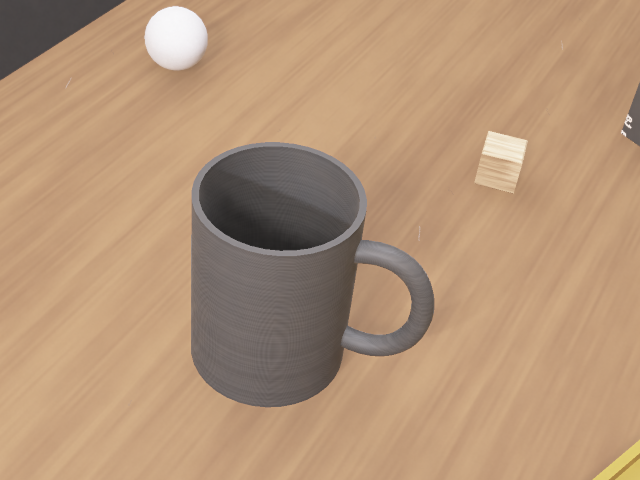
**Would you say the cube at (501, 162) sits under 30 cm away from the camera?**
No.

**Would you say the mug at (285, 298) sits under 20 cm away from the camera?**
No.

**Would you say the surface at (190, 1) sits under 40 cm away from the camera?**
No.

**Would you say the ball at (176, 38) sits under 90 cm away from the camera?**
Yes.

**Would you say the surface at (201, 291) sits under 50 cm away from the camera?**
Yes.

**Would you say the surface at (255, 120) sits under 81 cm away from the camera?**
Yes.

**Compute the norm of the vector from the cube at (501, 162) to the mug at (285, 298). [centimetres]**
About 21.3 cm.

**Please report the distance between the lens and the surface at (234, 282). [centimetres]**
About 39.7 cm.

